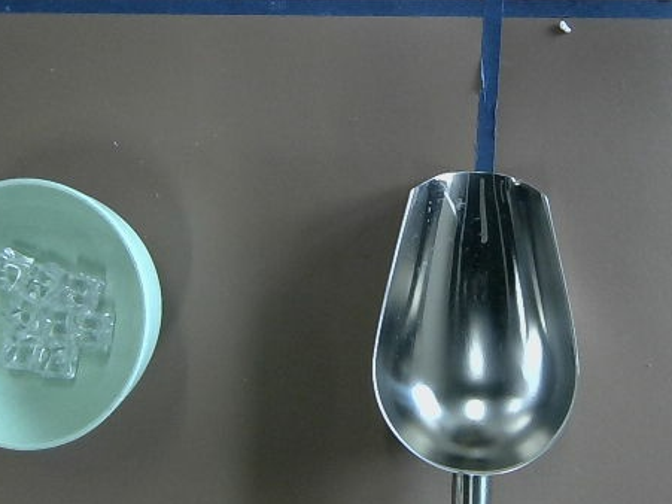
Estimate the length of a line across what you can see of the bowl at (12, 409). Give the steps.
Actual span ≈ 13.7 cm
Opposite edges: (34, 179), (34, 449)
Span in the image = 449 - 179 = 270 px
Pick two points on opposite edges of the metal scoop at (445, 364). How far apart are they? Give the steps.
Actual span ≈ 9.8 cm
Opposite edges: (374, 364), (577, 364)
Span in the image = 577 - 374 = 203 px
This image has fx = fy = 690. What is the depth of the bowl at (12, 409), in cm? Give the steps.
Depth = focal length · actual span / span in the image = 690 · 13.7 / 270 = 35.0 cm
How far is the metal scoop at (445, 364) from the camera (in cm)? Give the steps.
Depth = focal length · actual span / span in the image = 690 · 9.8 / 203 = 33.3 cm
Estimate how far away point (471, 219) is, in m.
0.355
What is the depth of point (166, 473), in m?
0.390
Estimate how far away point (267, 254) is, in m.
0.387
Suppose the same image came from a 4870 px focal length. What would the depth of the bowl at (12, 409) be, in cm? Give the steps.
Depth = focal length · actual span / span in the image = 4870 · 13.7 / 270 = 247.1 cm
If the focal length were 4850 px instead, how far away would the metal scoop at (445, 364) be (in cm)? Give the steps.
Depth = focal length · actual span / span in the image = 4850 · 9.8 / 203 = 234.1 cm
